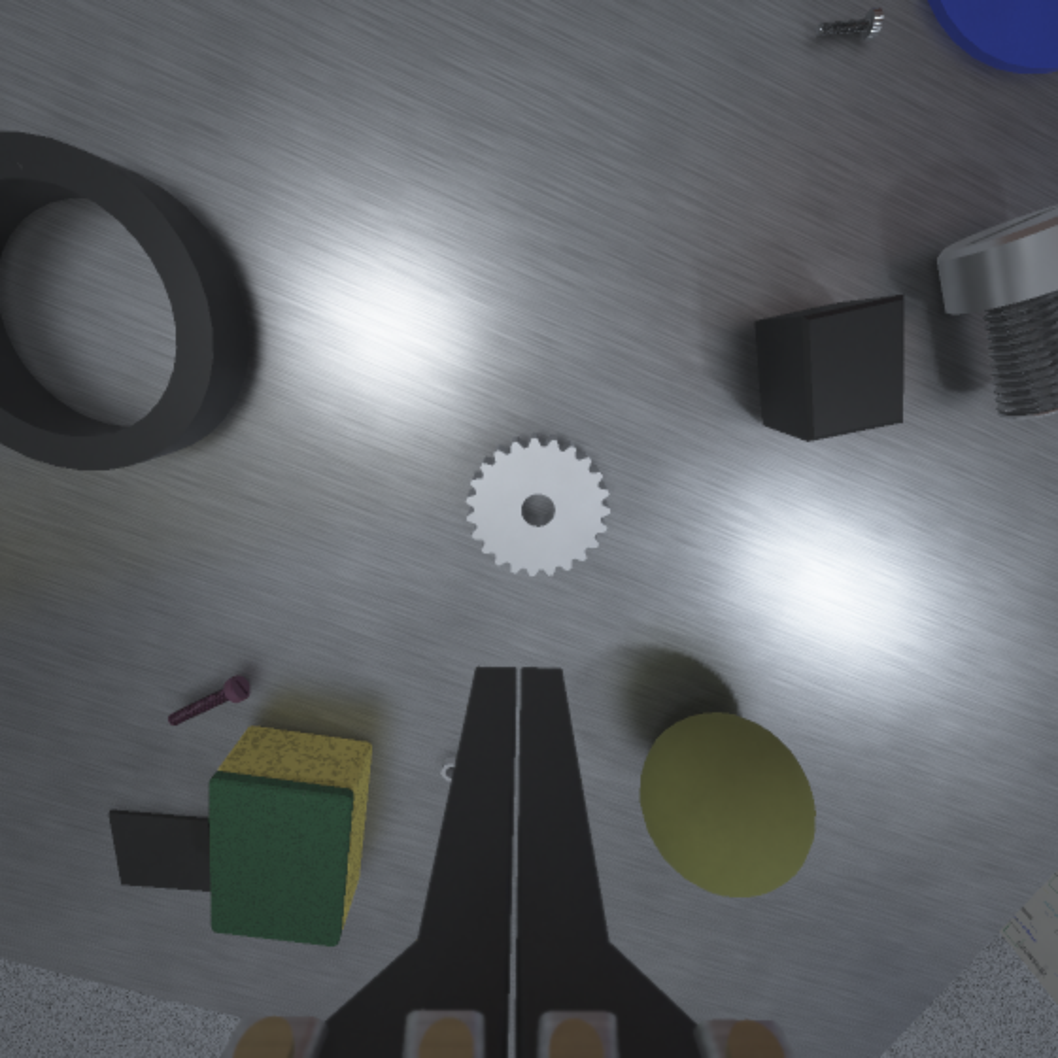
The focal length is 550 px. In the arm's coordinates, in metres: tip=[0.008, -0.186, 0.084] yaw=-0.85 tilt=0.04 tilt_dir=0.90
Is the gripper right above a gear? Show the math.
Gear: at (537, 531)
Where the gripper would land: (523, 527)
Gap right in the picture ≈ 0.005 m
Gap up in the picture ≈ -0.002 m
Picture right, in the arm's axes = (cos(yaw), sin(yaw)) = (cos(-0.85), sin(-0.85)) = (0.660, -0.751)
Picture up, in the arm's axes = (-sin(yaw), cos(yaw)) = (0.751, 0.660)
Move = gap right × picture right + gap up × picture up = 0.005 × (0.660, -0.751) + (-0.002) × (0.751, 0.660) = (0.002, -0.005) m
Goal = tip + move = (0.008, -0.186) + (0.002, -0.005) = (0.010, -0.191) m
Length of the move = √(0.002² + (-0.005)²) = 0.005 m
Lined up (within 0.02 m)? 0.005 < 0.02, so yes
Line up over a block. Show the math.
Block: at (832, 367)
Where the gripper would land: (523, 527)
Gap right in the picture ≈ 0.091 m
Gap up in the picture ≈ 0.061 m
Picture right, in the arm's axes = (cos(yaw), sin(yaw)) = (cos(-0.85), sin(-0.85)) = (0.660, -0.751)
Picture up, in the arm's axes = (-sin(yaw), cos(yaw)) = (0.751, 0.660)
Move = gap right × picture right + gap up × picture up = 0.091 × (0.660, -0.751) + 0.061 × (0.751, 0.660) = (0.106, -0.028) m
Goal = tip + move = (0.008, -0.186) + (0.106, -0.028) = (0.114, -0.214) m
Length of the move = √(0.106² + (-0.028)²) = 0.110 m
Lined up before the move (within 0.02 m)? 0.110 ≥ 0.02, so no
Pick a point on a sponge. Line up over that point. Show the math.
Sponge: at (288, 836)
Where the gripper would land: (523, 527)
Gap right in the picture ≈ -0.094 m
Gap up in the picture ≈ -0.130 m
Picture right, in the arm's axes = (cos(yaw), sin(yaw)) = (cos(-0.85), sin(-0.85)) = (0.660, -0.751)
Picture up, in the arm's axes = (-sin(yaw), cos(yaw)) = (0.751, 0.660)
Move = gap right × picture right + gap up × picture up = -0.094 × (0.660, -0.751) + (-0.130) × (0.751, 0.660) = (-0.160, -0.015) m
Goal = tip + move = (0.008, -0.186) + (-0.160, -0.015) = (-0.152, -0.201) m
Length of the move = √((-0.160)² + (-0.015)²) = 0.161 m
Lined up before the move (within 0.02 m)? 0.161 ≥ 0.02, so no
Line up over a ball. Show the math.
Ball: at (728, 805)
Where the gripper would land: (523, 527)
Gap right in the picture ≈ 0.074 m
Gap up in the picture ≈ -0.087 m
Picture right, in the arm's axes = (cos(yaw), sin(yaw)) = (cos(-0.85), sin(-0.85)) = (0.660, -0.751)
Picture up, in the arm's axes = (-sin(yaw), cos(yaw)) = (0.751, 0.660)
Move = gap right × picture right + gap up × picture up = 0.074 × (0.660, -0.751) + (-0.087) × (0.751, 0.660) = (-0.016, -0.113) m
Goal = tip + move = (0.008, -0.186) + (-0.016, -0.113) = (-0.008, -0.299) m
Length of the move = √((-0.016)² + (-0.113)²) = 0.114 m
Lined up before the move (within 0.02 m)? 0.114 ≥ 0.02, so no
